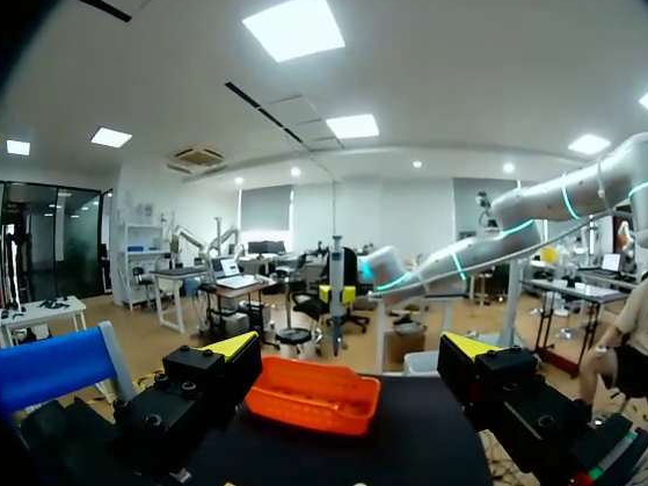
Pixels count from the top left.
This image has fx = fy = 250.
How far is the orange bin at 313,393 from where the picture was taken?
Maybe 52.6 cm.
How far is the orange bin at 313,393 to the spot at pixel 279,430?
Around 15.6 cm.
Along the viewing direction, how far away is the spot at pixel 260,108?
It's roughly 243.4 cm from the lens.
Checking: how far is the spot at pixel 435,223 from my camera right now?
Somewhere near 484.3 cm.
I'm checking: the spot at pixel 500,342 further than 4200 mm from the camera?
No.
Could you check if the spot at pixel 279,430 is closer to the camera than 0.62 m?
Yes.
